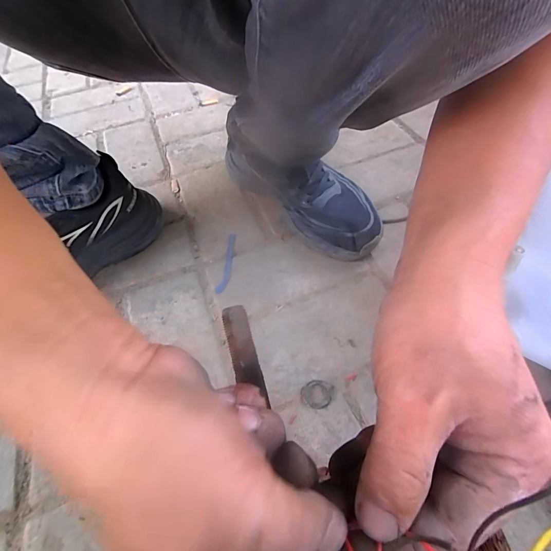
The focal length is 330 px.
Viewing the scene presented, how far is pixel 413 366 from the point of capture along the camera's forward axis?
0.12 meters

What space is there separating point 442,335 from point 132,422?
11.1 centimetres

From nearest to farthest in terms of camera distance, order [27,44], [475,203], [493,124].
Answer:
[475,203] < [493,124] < [27,44]

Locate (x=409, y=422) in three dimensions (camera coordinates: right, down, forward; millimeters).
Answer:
(47, 52, 118)

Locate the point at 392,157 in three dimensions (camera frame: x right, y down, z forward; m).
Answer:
(0.187, -0.189, 0.533)

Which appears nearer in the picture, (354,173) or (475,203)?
(475,203)

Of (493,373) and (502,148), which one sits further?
(502,148)

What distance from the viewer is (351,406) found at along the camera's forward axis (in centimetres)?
31.4

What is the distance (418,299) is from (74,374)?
12.8 cm

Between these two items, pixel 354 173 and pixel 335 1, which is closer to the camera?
pixel 335 1

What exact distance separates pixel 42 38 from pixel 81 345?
336 mm

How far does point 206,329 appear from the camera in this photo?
372mm

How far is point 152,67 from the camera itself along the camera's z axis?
35.9cm

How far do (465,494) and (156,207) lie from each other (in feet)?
1.44

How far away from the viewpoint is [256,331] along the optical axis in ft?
1.20

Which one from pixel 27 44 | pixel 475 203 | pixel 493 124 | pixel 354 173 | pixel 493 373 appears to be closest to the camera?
pixel 493 373

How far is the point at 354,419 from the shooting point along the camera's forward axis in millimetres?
307

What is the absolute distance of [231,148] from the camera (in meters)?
0.40

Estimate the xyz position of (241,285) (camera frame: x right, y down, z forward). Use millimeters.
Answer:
(-41, 12, 405)

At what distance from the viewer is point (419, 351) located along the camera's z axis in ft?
0.41

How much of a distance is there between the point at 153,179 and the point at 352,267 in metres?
0.35

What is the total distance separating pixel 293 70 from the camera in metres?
0.19

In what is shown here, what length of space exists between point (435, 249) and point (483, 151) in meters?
0.07
